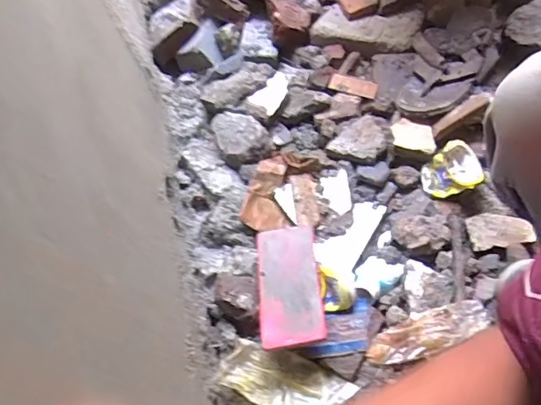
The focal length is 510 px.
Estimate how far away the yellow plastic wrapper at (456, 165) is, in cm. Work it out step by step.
Edge pixels: (422, 190), (476, 155)
Actual size ~ 10.1 cm
Size in the image = sqrt((476 - 422)**2 + (190 - 155)**2) = 64 px
Distance = focal length * actual size / size in the image = 510 * 10.1 / 64 = 80.5 cm
